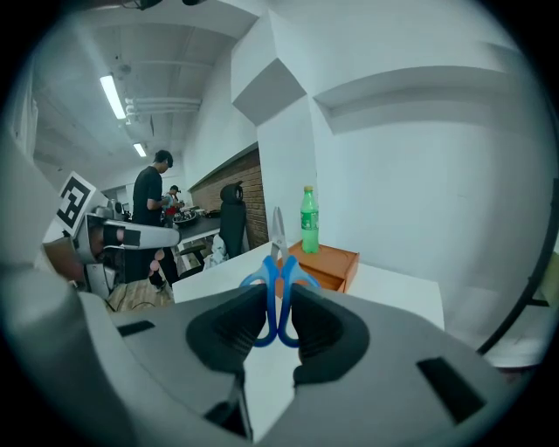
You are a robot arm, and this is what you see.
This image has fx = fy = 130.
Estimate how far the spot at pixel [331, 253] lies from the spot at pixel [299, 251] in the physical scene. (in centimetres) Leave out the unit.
11.8
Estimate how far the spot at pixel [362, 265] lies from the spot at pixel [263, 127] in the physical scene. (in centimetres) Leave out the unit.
87.7
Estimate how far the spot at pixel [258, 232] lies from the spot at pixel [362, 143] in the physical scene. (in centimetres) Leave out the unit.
118.0
